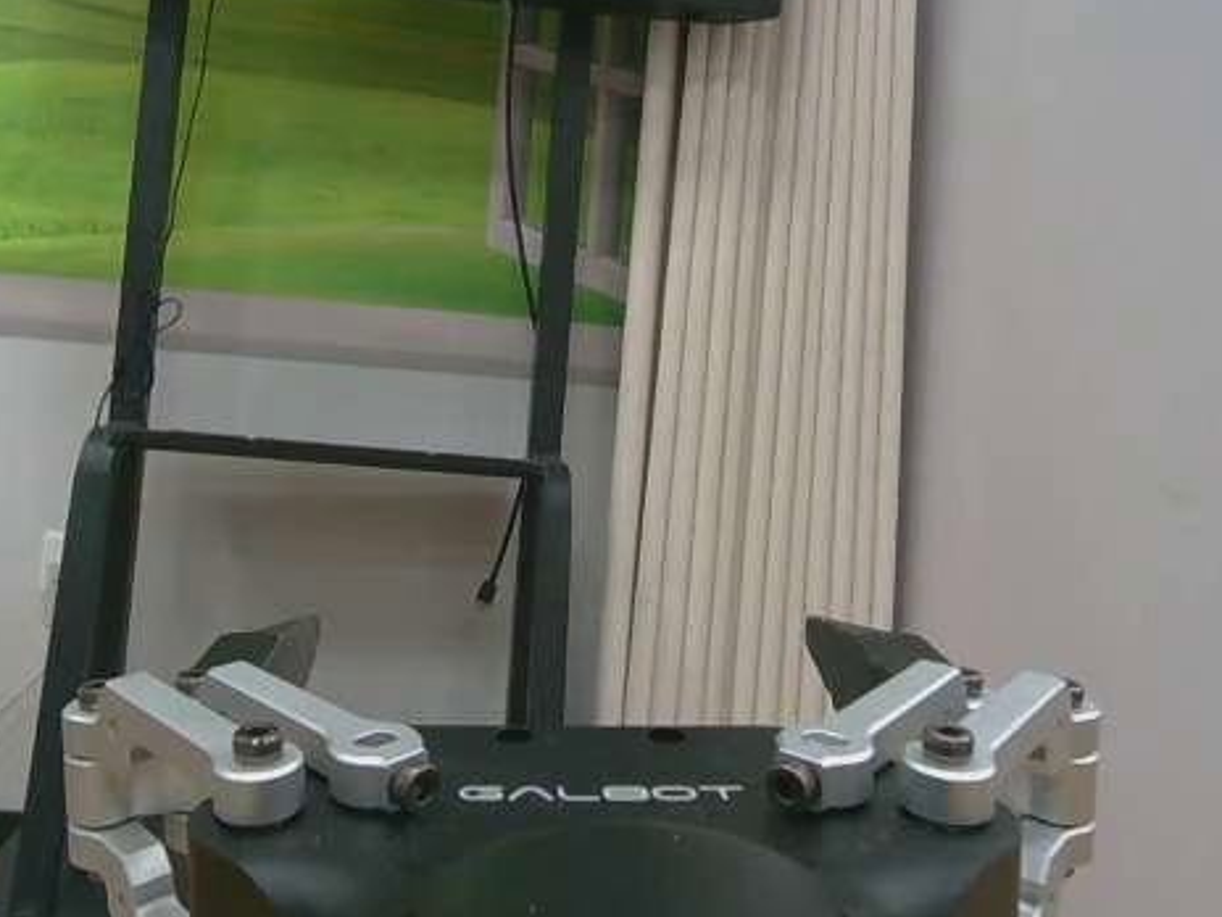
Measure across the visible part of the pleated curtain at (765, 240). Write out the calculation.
True span ≈ 31.2 cm
Endpoints: (669, 234), (906, 249)
Apparent span = sqrt((906 - 669)^2 + (249 - 234)^2) = 237 px
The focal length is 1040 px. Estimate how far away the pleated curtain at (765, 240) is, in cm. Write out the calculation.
Depth = focal length * true span / apparent span = 1040 * 31.2 / 237 = 136.9 cm
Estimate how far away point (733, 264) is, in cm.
132.3
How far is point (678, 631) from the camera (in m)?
1.304
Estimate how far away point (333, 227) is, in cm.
142.4
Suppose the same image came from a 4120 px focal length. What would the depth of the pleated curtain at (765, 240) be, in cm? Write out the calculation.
Depth = focal length * true span / apparent span = 4120 * 31.2 / 237 = 542.4 cm
